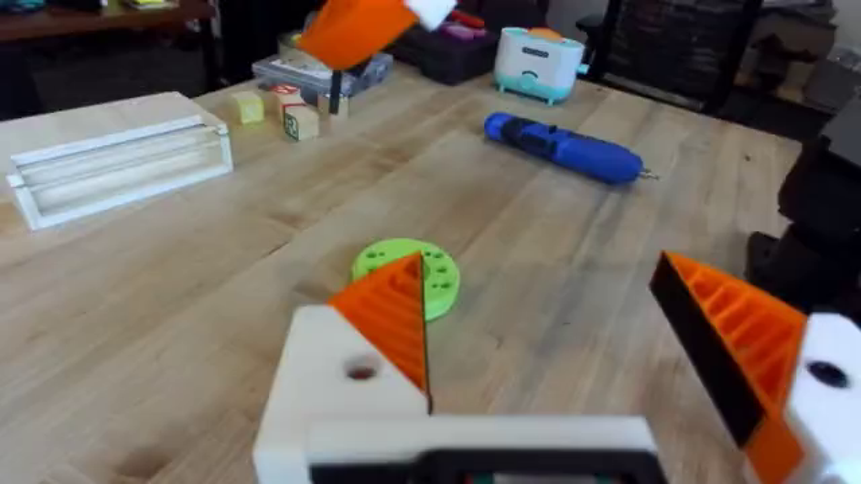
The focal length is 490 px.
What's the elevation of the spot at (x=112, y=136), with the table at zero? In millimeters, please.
It's 50 millimetres up.
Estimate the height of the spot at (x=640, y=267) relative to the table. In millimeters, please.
Its height is 0 millimetres.
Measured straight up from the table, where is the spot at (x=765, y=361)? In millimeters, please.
Its height is 195 millimetres.
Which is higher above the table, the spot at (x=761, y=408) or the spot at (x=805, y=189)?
The spot at (x=761, y=408) is higher.
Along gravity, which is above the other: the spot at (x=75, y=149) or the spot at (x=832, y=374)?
The spot at (x=832, y=374) is higher.
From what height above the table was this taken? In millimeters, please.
The camera is at 279 millimetres.
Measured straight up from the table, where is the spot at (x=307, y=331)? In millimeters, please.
Its height is 191 millimetres.
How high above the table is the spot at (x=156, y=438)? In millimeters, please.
Its height is 0 millimetres.
